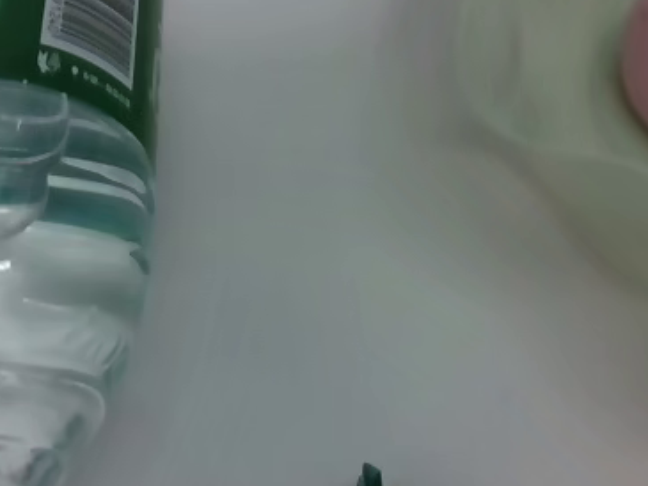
Report the depth value at pixel (336, 151). Measure in cm.

27.7 cm from the camera.

Pixel (336, 151) to pixel (558, 242), how far (cm)?

Best guess: 6.1 cm.

Which is closer: pixel (148, 71), pixel (558, 242)?

Pixel (148, 71), I think.

Between pixel (125, 279) and pixel (308, 93), what's closest to the camera?

The closer one is pixel (125, 279).

Find the distance between pixel (237, 272) and the camera. Measure in cm.

It's about 25.1 cm away.

What's the camera's distance to pixel (371, 458) (cm)?

The depth is 23.3 cm.

Checking: how far is pixel (371, 458) from pixel (308, 93) (cm)?

approx 10.2 cm

